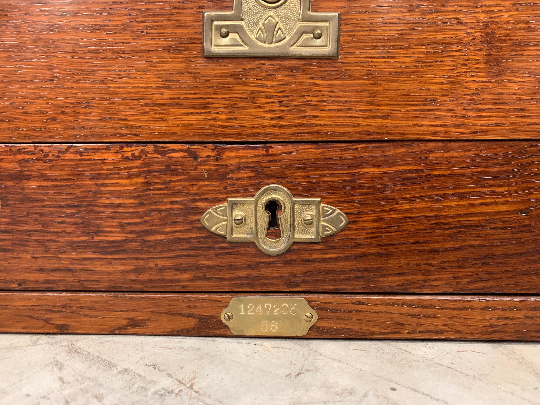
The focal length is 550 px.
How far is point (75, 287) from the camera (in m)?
0.281
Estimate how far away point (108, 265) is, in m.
0.278
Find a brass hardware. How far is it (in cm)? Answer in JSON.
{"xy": [288, 220], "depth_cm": 27.4}
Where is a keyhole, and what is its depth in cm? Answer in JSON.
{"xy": [273, 221], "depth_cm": 28.0}
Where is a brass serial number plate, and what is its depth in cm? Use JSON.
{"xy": [269, 316], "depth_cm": 28.0}
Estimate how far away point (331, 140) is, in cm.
26.9
